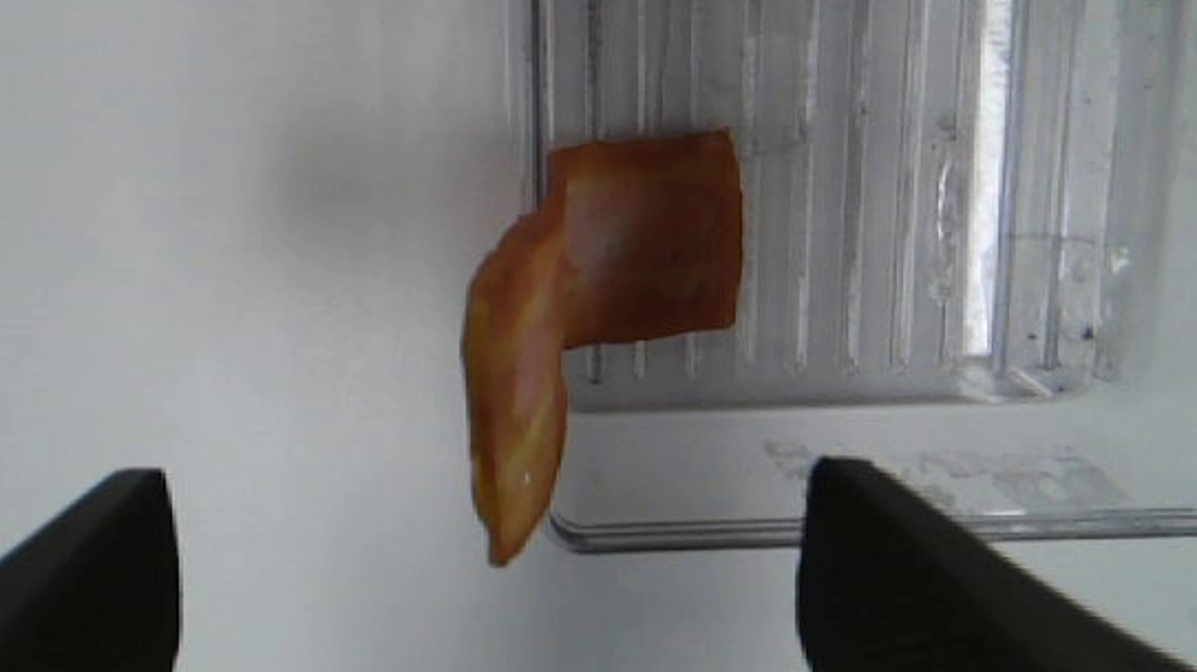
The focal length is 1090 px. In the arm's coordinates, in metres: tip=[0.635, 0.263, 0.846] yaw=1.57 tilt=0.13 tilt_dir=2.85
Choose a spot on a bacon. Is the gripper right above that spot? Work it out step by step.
Bacon: pixel (588, 292)
Going straight down, the gripper lands at: (476, 457)
Offset right in the image ≈ 0.028 m
Offset up in the image ≈ -0.001 m
Image right, in the arm's axes = (cos(yaw), sin(yaw)) = (cos(1.57), sin(1.57)) = (0.001, 1.000)
Image up, in the arm's axes = (-sin(yaw), cos(yaw)) = (-1.000, 0.001)
Move = offset right × image right + offset up × image up = 0.028 × (0.001, 1.000) + (-0.001) × (-1.000, 0.001) = (0.001, 0.028) m
Goal = tip + move = (0.635, 0.263) + (0.001, 0.028) = (0.636, 0.291) m
Distance to move = √(0.001² + 0.028²) = 0.028 m
Lined up (within 0.02 m)? 0.028 ≥ 0.02, so no
